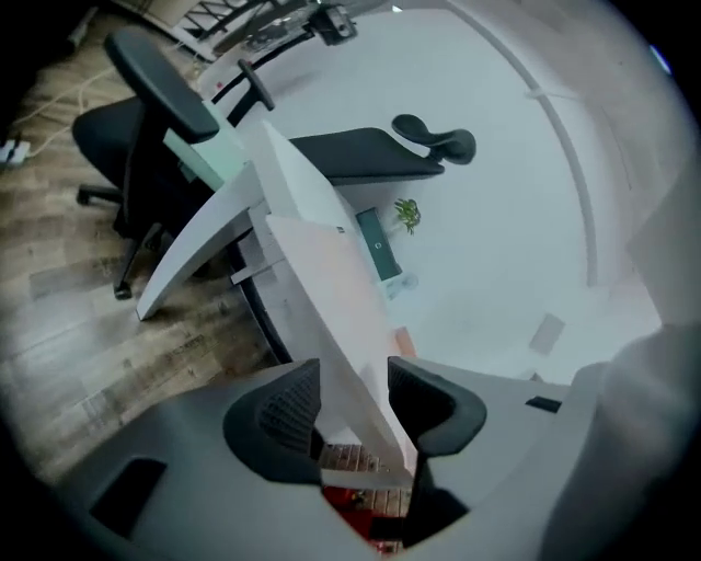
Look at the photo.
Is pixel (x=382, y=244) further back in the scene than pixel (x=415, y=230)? No.
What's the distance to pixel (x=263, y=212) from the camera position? ~15.4 centimetres.
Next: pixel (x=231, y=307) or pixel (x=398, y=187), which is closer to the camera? Pixel (x=398, y=187).
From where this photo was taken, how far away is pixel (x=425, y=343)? ~73.9 centimetres.
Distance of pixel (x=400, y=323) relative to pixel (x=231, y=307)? ~83.7 centimetres.
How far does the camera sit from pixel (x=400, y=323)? ~73.3 centimetres.
